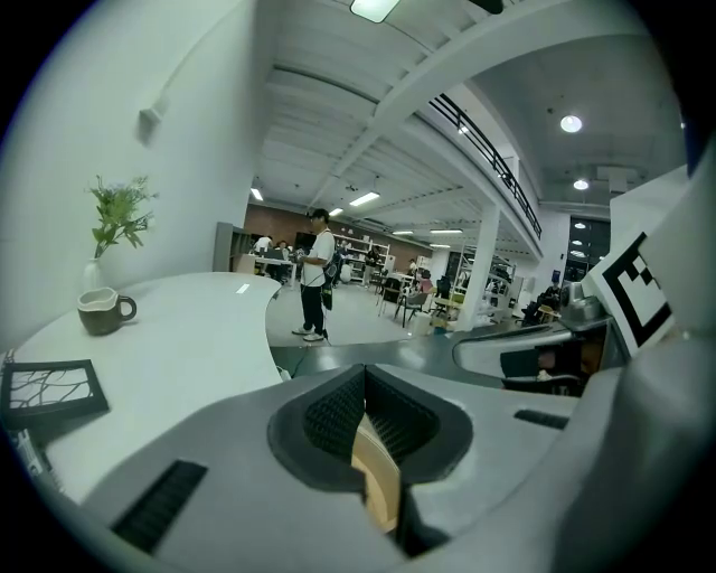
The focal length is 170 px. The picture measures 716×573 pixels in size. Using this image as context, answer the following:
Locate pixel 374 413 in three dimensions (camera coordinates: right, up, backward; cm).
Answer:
(0.9, -8.2, -9.1)

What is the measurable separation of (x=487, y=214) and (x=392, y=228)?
2772 millimetres

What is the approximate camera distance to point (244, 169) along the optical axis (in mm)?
1327

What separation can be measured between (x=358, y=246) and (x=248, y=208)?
343.0cm

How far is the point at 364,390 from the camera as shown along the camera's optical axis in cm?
9.7

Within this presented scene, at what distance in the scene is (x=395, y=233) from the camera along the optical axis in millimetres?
4848

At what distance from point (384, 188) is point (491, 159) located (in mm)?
2344

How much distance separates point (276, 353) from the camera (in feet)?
4.374

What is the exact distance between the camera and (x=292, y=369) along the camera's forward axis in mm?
1161

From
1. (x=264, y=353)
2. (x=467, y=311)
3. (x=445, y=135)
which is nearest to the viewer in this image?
(x=264, y=353)

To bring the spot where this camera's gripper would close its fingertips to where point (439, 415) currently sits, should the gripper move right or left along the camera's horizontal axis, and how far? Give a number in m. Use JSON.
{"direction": "right", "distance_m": 0.021}

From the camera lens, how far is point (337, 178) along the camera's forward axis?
306.1 centimetres

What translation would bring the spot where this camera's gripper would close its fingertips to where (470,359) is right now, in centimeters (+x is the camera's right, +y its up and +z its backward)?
(8.6, -1.2, -1.3)

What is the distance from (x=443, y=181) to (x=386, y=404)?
11.346ft

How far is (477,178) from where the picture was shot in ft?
6.431

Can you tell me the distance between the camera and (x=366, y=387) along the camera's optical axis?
0.097 m

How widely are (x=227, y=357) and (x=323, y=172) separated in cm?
371.2

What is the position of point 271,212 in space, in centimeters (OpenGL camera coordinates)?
(-259.8, 207.9, -437.6)

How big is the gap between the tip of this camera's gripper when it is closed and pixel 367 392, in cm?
2.1

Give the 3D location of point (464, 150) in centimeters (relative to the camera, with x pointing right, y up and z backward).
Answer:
(136.1, 174.2, -166.2)

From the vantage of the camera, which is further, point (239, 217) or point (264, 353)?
point (239, 217)

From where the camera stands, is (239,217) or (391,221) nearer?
(239,217)

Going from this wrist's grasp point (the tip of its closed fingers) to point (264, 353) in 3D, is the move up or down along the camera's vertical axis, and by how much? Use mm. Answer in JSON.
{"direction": "down", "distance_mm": 79}

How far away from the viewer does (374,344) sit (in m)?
1.900

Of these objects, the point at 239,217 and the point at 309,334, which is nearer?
the point at 239,217

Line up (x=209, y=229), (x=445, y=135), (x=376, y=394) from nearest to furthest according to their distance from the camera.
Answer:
(x=376, y=394) → (x=209, y=229) → (x=445, y=135)

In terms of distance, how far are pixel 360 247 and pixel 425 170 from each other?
2.940m
